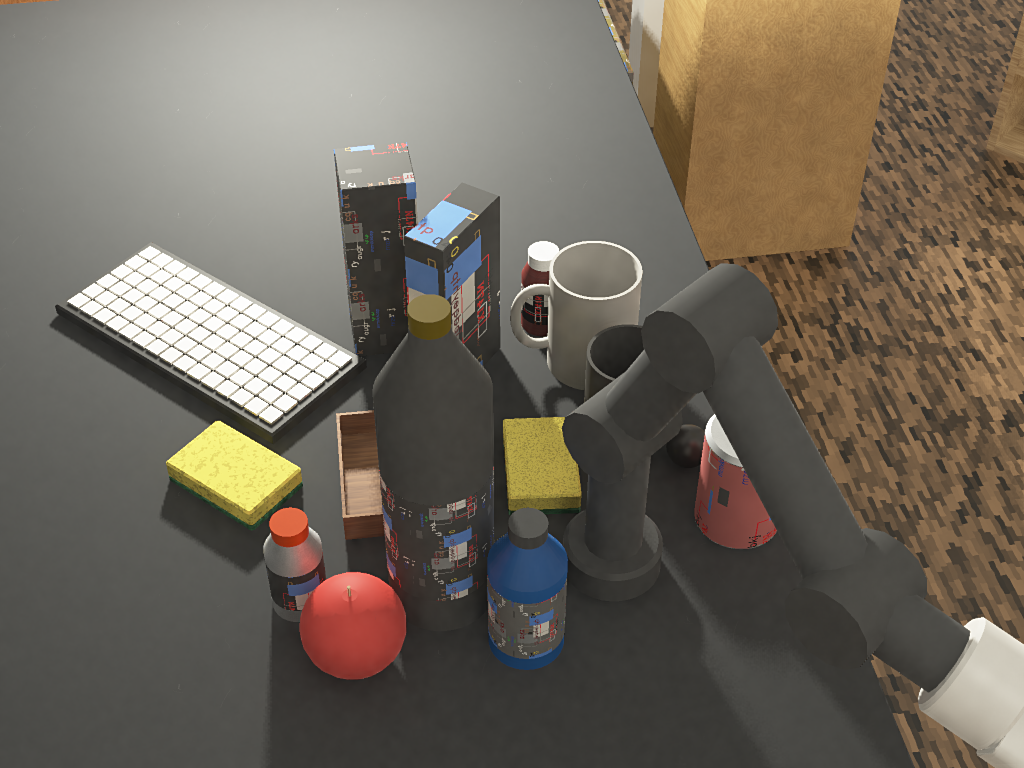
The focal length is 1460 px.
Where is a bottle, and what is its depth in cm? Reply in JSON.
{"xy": [527, 593], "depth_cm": 109.7}
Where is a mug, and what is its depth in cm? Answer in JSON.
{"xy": [578, 312], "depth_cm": 133.2}
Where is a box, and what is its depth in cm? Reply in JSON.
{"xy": [461, 265], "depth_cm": 129.4}
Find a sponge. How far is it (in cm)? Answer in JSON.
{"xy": [539, 467], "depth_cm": 129.0}
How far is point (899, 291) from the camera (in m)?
2.705
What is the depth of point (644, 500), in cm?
116.9
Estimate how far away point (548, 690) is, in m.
1.151
